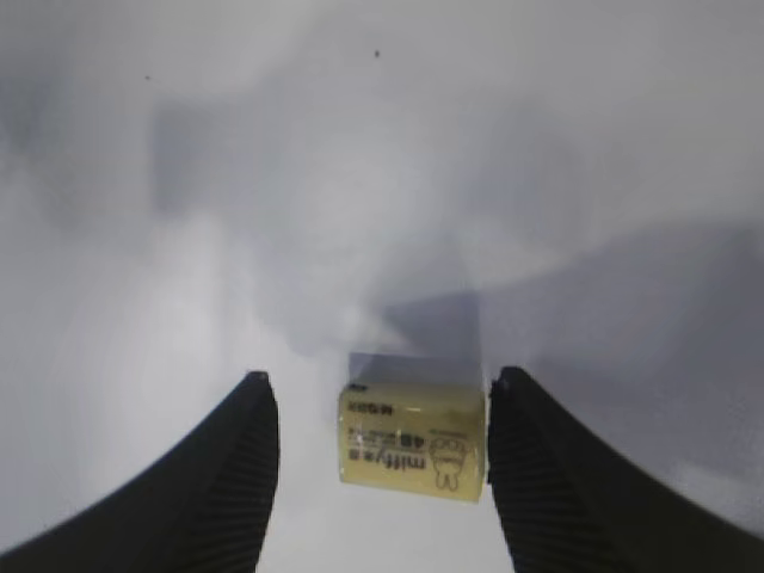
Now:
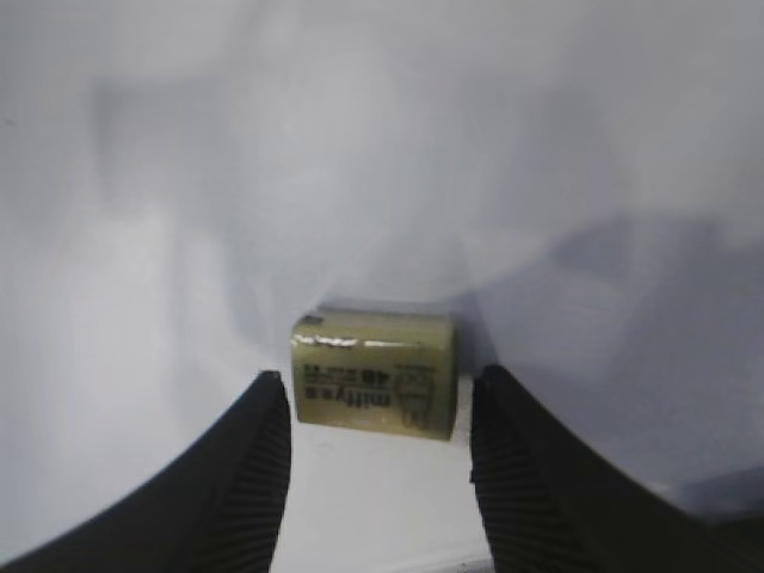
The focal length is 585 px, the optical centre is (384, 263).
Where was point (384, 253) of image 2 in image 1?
[418, 329]
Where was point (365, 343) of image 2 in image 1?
[404, 409]
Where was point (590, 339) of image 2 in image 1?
[604, 410]
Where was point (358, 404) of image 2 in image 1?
[396, 466]
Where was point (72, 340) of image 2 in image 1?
[130, 403]
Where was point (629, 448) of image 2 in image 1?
hidden
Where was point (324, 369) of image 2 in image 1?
[365, 432]
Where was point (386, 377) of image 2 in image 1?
[421, 442]
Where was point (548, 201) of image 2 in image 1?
[563, 285]
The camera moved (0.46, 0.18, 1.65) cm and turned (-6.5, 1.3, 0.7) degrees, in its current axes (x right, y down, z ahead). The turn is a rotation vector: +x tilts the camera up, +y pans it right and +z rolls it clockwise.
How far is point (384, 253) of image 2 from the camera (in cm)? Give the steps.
In image 1: (418, 329)
Lens distortion: small
With the camera's turn undone = (418, 329) rotated by (6.5, -1.3, -0.7) degrees = (405, 262)
Parallax in x = 405 − 384 = 21 px
Pixels from centre = 405 − 384 = 21 px
Depth = (focal length × move right − pixels from centre × move ahead) / parallax = (585 × 0.46 − 21 × 1.65) / 21 = (269.1 − 34.65) / 21 = 234.45 / 21 = 11.2 cm
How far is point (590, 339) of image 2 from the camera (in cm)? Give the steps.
In image 1: (604, 410)
Lens distortion: small
With the camera's turn undone = (604, 410) rotated by (6.5, -1.3, -0.7) degrees = (586, 338)
Parallax in x = 586 − 590 = -4 px, too small to triangulate
Estimated depth ≈ 11.6 cm
